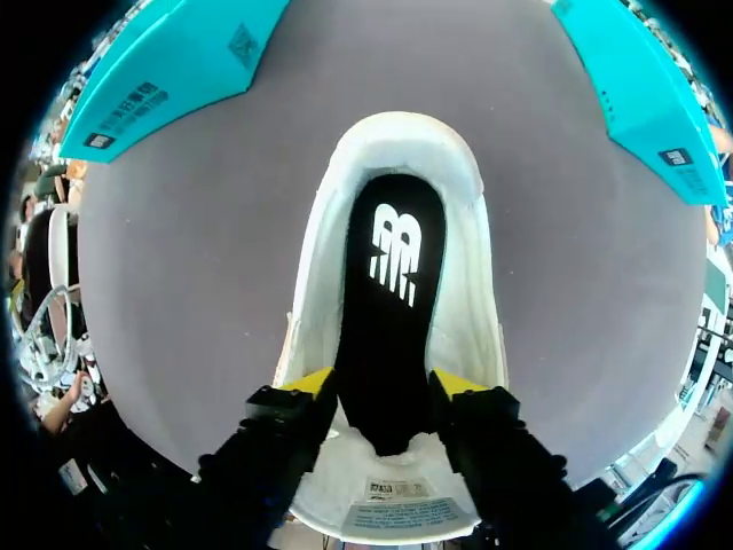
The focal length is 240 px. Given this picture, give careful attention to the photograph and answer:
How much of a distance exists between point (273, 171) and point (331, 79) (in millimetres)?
102

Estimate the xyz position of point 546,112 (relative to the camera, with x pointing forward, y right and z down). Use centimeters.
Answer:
(15.6, 16.5, -17.0)

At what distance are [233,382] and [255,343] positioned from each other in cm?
6.8

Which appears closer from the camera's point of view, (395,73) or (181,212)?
(395,73)

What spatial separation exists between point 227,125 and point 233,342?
0.22 meters

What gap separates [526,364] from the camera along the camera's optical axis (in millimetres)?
197

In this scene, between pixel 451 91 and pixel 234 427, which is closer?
pixel 451 91

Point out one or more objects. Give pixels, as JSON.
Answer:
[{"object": "black insole", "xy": [392, 298]}]

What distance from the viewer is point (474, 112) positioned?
0.529 feet

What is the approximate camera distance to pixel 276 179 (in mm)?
174

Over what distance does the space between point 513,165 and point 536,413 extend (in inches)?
10.35

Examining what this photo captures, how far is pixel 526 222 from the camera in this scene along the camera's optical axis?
0.18m

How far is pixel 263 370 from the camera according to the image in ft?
0.67

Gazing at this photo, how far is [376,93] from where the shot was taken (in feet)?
0.53

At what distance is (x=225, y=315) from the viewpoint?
19.5 cm

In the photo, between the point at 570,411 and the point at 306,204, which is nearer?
the point at 306,204

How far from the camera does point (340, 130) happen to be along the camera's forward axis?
0.17 meters

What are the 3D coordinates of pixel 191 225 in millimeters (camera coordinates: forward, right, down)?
(180, -192, -57)
